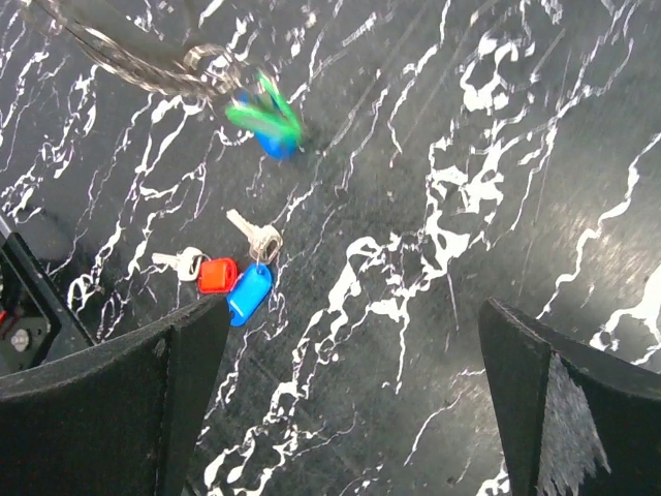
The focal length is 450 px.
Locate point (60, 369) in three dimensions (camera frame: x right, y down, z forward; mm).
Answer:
(-51, 23, 90)

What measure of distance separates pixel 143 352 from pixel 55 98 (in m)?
0.445

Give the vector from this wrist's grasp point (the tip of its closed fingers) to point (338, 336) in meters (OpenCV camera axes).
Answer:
(-0.002, 0.034, 0.123)

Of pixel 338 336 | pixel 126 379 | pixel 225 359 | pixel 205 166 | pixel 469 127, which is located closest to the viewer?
pixel 126 379

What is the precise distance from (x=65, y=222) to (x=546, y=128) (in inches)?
15.82

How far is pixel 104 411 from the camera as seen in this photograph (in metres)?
0.082

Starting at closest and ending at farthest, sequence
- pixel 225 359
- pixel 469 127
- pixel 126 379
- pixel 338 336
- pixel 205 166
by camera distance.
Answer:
pixel 126 379, pixel 469 127, pixel 338 336, pixel 225 359, pixel 205 166

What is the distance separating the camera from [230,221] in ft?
1.061

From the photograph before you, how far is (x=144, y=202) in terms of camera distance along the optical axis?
371 millimetres

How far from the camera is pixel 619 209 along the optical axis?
0.661 feet

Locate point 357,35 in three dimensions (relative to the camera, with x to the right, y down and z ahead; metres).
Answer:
(0.018, -0.135, 0.285)

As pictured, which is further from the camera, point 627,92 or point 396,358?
point 396,358

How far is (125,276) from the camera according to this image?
37.3 cm

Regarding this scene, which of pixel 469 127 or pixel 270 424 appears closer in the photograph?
pixel 469 127

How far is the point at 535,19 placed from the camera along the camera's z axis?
23.0 centimetres

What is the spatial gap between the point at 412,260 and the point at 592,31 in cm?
15.0

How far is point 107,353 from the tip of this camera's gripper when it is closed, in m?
0.074

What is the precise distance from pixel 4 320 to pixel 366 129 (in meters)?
0.390

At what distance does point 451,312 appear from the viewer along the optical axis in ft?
0.780

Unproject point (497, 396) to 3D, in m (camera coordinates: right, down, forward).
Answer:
(0.047, 0.042, 0.123)

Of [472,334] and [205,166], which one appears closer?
[472,334]

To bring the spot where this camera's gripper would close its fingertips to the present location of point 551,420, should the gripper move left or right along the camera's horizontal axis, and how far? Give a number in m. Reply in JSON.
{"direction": "right", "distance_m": 0.037}

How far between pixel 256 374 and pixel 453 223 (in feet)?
0.529

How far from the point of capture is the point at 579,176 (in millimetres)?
212

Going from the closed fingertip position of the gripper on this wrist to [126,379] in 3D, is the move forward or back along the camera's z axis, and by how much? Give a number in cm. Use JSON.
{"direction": "back", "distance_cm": 6.0}

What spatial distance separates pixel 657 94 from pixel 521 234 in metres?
0.091

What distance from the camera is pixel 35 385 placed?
0.078 meters
